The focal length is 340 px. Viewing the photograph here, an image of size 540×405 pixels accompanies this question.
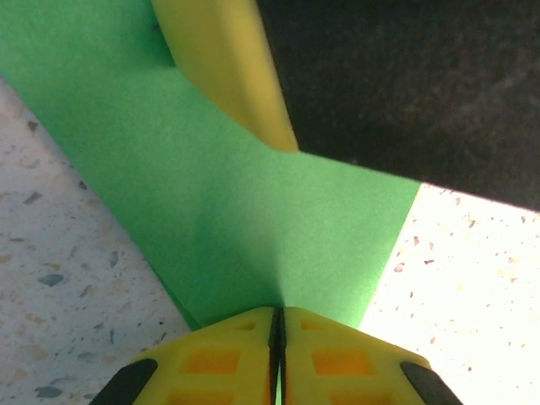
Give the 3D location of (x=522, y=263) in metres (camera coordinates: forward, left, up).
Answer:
(0.129, -0.097, -0.023)

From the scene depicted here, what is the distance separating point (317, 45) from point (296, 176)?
1.99 inches

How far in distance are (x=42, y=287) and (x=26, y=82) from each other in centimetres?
4.2

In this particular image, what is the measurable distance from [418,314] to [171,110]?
0.329 ft

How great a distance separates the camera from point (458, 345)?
0.412 feet

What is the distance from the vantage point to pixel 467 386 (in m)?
0.13

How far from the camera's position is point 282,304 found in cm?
9.4

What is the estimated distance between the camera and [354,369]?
69 mm

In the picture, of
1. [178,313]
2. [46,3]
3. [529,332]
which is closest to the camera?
[46,3]

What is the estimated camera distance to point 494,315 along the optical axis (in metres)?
0.13

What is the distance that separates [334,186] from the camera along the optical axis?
0.09 metres

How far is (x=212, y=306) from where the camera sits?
0.282 ft

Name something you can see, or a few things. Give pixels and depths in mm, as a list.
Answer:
- folded green sheet (255, 226): 86 mm

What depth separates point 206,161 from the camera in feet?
0.26

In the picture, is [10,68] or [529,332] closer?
[10,68]

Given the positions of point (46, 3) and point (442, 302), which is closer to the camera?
point (46, 3)

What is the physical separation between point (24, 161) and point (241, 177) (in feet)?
0.14

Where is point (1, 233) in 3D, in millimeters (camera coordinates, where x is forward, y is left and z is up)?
(67, 53, -6)
